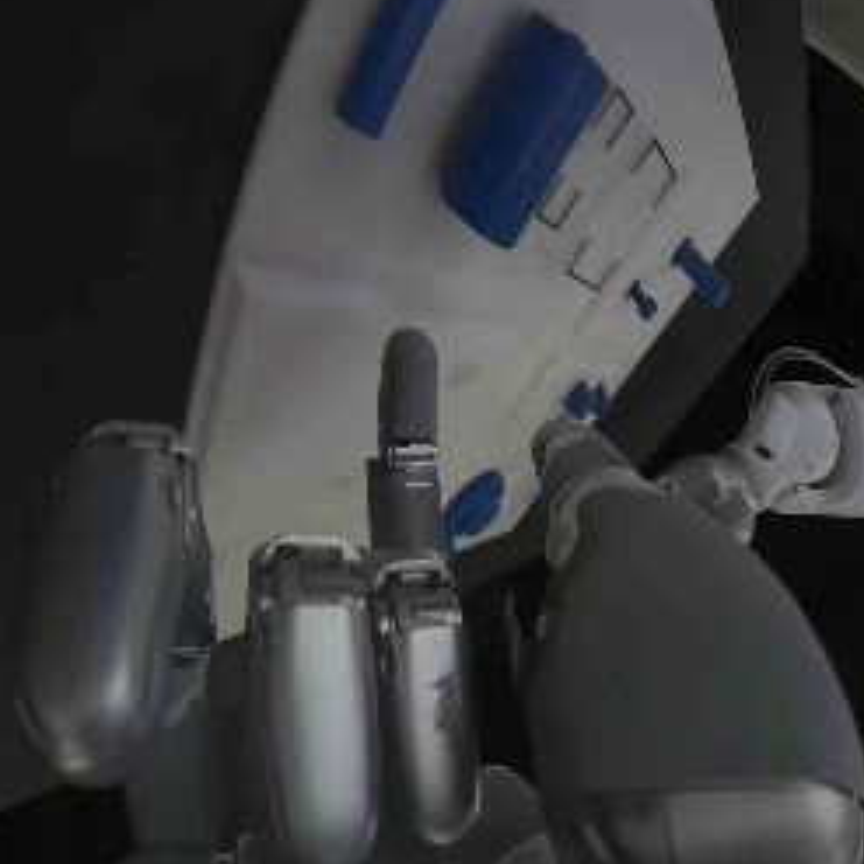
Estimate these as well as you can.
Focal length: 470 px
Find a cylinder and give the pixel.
(526, 131)
